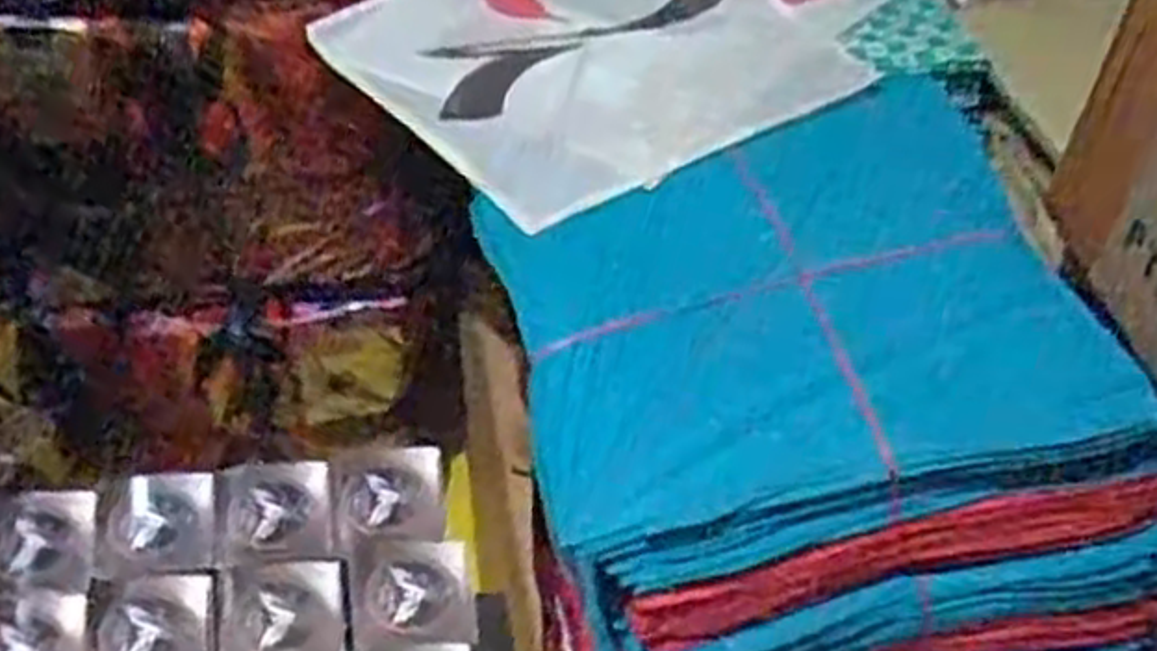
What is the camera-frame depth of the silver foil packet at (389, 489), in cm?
67.2
